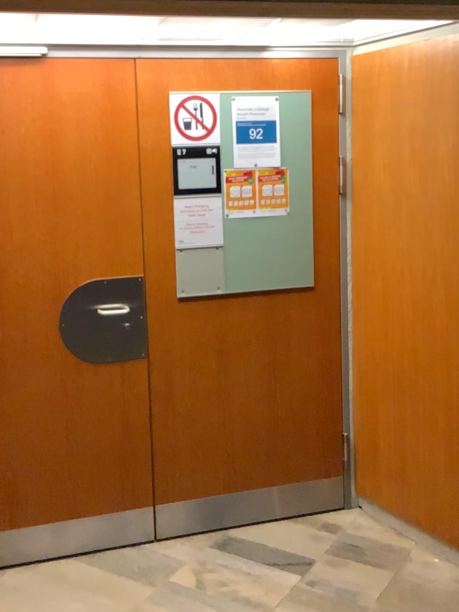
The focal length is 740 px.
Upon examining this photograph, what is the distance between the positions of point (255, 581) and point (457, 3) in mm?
2203

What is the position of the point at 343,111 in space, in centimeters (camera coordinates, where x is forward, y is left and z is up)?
(324, -50, 86)

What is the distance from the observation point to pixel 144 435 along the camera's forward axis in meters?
3.23

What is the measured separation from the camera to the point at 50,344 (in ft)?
9.95

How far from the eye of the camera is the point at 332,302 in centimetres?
341

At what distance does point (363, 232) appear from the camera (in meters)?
3.30

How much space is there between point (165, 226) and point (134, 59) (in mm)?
691

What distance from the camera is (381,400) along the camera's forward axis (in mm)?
3350

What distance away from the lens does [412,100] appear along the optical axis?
2.93 m

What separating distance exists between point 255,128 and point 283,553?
69.6 inches

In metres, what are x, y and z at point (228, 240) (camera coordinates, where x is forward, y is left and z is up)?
(3.18, 0.01, 0.28)

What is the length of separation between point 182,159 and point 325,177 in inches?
25.9

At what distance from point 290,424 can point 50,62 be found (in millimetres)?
1879

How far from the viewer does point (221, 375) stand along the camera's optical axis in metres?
3.29

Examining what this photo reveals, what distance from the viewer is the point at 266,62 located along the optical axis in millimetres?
3077

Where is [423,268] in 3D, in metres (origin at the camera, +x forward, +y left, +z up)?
(3.03, -0.78, 0.15)

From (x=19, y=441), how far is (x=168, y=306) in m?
0.82

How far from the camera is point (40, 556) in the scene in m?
3.15
